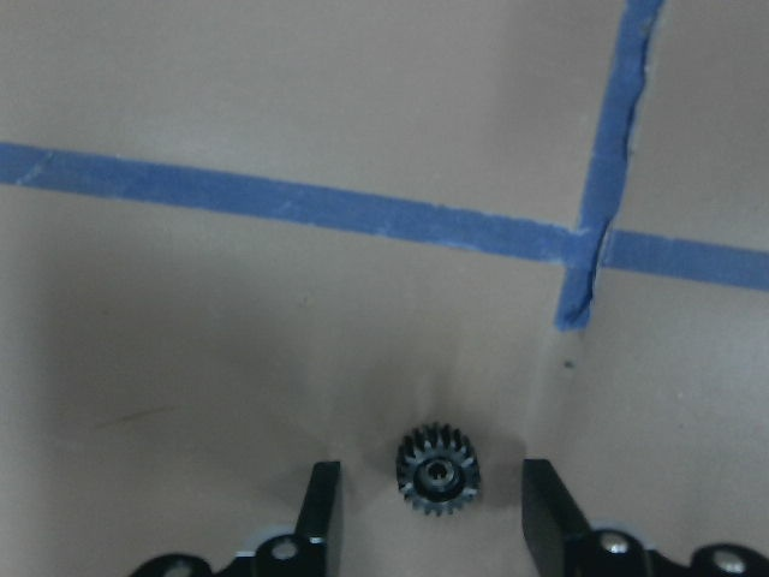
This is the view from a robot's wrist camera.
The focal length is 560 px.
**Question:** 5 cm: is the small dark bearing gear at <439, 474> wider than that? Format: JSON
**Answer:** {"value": false}

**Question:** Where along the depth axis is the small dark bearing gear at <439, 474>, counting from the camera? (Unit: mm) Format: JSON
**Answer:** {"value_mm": 150}

